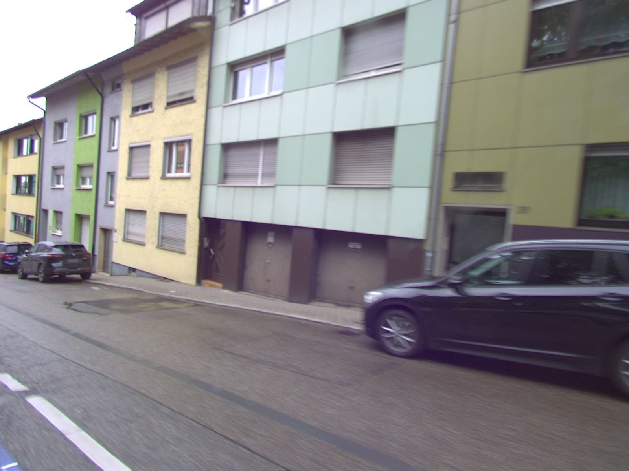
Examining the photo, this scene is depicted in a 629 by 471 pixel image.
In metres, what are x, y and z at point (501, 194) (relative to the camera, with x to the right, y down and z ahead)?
(3.52, -0.75, 7.68)

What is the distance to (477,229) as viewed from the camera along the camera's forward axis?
8267 millimetres

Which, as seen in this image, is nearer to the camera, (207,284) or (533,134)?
(533,134)

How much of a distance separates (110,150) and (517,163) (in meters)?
17.4

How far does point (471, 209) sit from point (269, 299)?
19.6 ft

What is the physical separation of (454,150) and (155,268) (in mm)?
12135

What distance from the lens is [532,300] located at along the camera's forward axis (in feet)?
15.1

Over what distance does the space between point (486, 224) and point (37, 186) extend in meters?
27.6

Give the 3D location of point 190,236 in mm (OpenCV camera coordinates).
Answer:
(-4489, 30, 13951)

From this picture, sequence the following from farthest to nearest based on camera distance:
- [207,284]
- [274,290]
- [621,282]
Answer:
1. [207,284]
2. [274,290]
3. [621,282]

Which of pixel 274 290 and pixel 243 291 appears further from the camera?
pixel 243 291

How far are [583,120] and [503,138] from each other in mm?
1216

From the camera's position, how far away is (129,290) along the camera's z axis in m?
13.0

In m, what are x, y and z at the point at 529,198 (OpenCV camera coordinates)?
(3.86, -0.65, 7.34)

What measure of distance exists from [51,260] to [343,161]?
473 inches

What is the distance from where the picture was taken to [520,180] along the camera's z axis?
745cm

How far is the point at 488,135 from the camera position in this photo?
7812 millimetres

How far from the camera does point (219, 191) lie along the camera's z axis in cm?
1283

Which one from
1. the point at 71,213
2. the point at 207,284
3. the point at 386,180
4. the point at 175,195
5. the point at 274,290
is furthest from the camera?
the point at 71,213

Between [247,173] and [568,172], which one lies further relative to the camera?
[247,173]

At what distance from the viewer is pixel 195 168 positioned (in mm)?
13892

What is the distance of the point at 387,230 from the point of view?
357 inches

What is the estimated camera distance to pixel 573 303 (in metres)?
4.37
